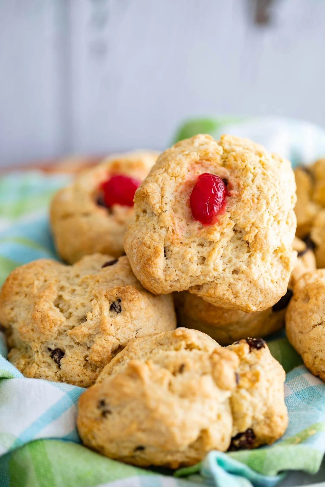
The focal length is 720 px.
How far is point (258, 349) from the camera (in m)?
0.30
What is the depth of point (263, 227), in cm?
31.1
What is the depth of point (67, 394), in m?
0.30
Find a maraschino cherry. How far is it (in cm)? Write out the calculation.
Location: (208, 198)
Edges: (203, 224), (212, 174)
Size in pixels = √((212 − 203)² + (224 − 174)²) = 51 px
Physical size ≈ 2.2 cm
Depth = focal length × physical size ÷ size in pixels = 720 × 2.2 ÷ 51 = 31.1 cm
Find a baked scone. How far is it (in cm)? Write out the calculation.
Location: (181, 400)
Edges: (78, 414), (281, 387)
Size in pixels = √((281 − 78)² + (414 − 387)²) = 205 px
Physical size ≈ 8.0 cm
Depth = focal length × physical size ÷ size in pixels = 720 × 8.0 ÷ 205 = 28.1 cm
